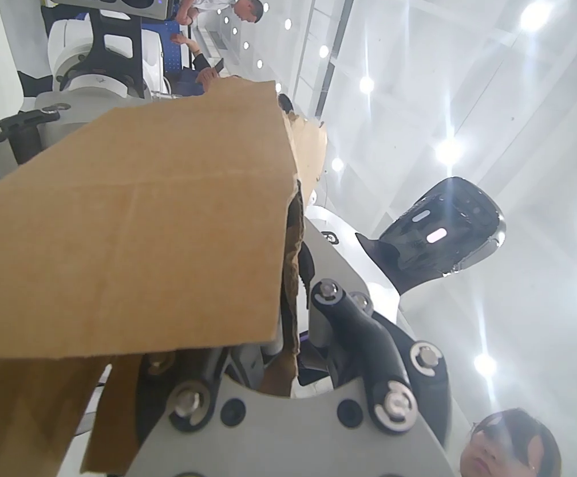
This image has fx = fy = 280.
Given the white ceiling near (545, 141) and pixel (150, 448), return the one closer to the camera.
Pixel (150, 448).
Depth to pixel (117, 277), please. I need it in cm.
6.3 centimeters.
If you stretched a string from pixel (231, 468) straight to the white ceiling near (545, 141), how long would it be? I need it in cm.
434.3 centimeters.
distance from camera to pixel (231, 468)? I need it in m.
0.052 meters.
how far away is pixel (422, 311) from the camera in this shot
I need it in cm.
434.2 centimeters.
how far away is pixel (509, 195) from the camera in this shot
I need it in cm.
330.9 centimeters.
